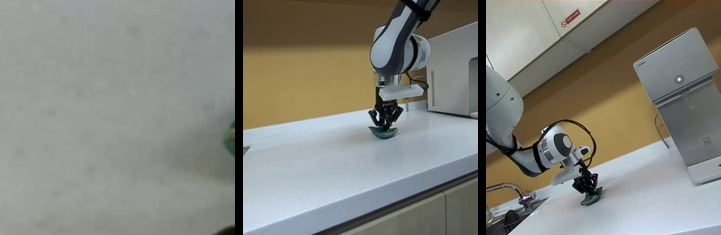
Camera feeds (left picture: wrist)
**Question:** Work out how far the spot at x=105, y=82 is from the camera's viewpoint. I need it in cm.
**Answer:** 16.3

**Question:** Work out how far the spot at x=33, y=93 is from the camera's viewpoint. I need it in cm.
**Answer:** 17.0

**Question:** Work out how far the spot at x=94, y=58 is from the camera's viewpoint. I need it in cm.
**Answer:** 16.0

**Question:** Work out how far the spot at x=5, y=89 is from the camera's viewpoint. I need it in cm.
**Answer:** 17.2

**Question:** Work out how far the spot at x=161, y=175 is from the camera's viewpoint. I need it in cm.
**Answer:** 17.4

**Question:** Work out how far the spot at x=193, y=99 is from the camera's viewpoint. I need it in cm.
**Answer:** 15.9

